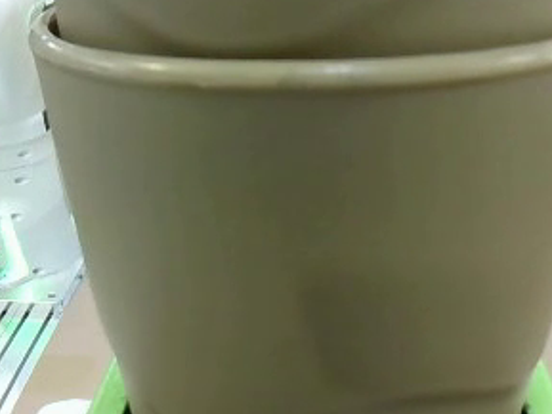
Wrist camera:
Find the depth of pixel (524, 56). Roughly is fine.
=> 7 cm.
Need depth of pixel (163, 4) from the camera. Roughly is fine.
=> Its depth is about 6 cm.
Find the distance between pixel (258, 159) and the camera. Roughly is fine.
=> Around 7 cm.
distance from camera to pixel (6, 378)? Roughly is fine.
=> It's roughly 67 cm from the lens.
